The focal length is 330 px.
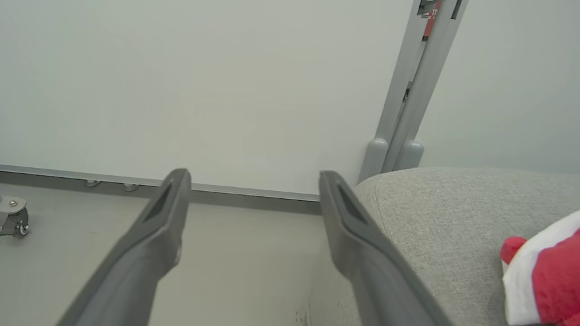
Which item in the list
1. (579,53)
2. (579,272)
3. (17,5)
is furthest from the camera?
(579,53)

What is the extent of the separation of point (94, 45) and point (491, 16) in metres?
0.677

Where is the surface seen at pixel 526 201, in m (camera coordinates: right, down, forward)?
(0.226, 0.037, 0.342)

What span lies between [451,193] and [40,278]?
2.294 ft

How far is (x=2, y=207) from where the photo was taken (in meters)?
0.592

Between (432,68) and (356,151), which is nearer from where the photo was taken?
(432,68)

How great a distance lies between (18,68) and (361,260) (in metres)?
0.758

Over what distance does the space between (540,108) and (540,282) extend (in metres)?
0.551

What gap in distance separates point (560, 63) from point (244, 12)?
53.9cm

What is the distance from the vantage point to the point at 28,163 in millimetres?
685

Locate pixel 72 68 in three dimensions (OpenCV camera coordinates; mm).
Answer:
(-417, -183, 562)

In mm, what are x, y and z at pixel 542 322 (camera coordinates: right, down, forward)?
(150, 95, 211)

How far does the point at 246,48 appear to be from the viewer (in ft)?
1.832

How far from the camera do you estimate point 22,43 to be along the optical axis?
529 millimetres

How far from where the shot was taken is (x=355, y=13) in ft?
1.760

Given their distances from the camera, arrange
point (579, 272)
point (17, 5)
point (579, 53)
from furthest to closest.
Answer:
1. point (579, 53)
2. point (17, 5)
3. point (579, 272)

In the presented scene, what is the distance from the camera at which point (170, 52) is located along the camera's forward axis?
1.822ft

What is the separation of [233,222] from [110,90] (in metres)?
0.394

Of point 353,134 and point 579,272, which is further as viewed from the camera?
point 353,134

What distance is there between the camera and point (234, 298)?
0.598 m

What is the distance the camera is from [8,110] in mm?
606

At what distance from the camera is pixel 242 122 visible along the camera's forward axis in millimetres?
640
